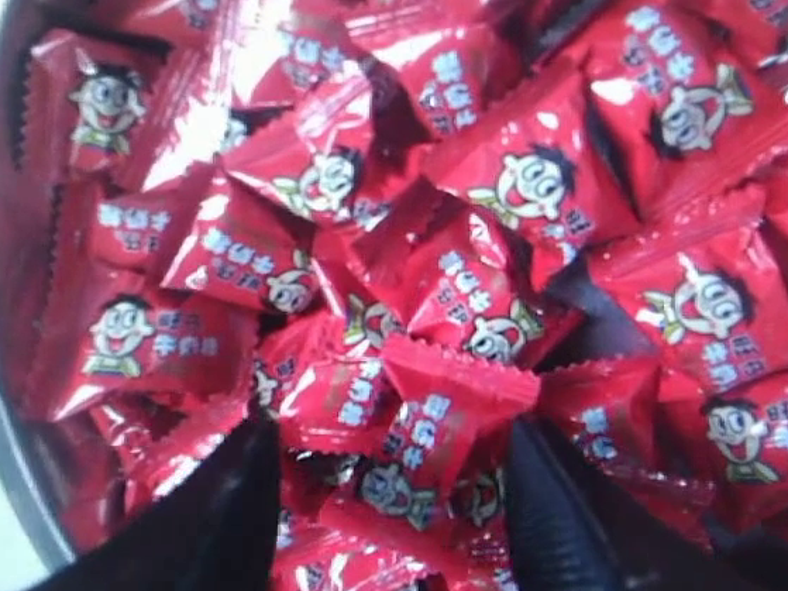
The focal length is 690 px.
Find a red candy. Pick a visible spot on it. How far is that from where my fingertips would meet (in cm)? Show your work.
Where the fingertips would meet: pixel (395, 464), depth ≈ 12.0 cm
Red candy: pixel (530, 165), depth ≈ 11.4 cm
Ahead = object depth − fingertip depth = 11.4 − 12.0 = -0.6 cm
Right of the fingertips ≈ 2.2 cm
Down from the fingertips ≈ -5.1 cm
Total distance = √(ahead² + right² + down²) = √((-0.6)² + 2.2² + (-5.1)²) = 5.6 cm
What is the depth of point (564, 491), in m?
0.090
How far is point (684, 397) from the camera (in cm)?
13.0
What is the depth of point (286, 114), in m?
0.126
